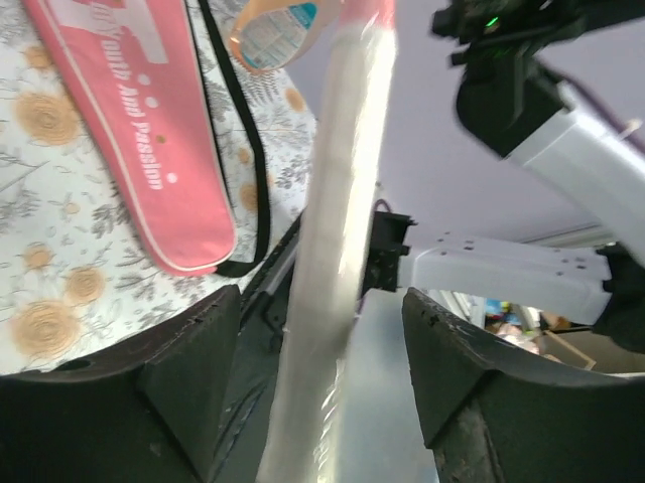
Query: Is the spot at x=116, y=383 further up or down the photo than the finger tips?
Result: down
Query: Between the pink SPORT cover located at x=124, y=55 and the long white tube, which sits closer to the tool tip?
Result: long white tube
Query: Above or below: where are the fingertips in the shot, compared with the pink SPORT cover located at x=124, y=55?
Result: below
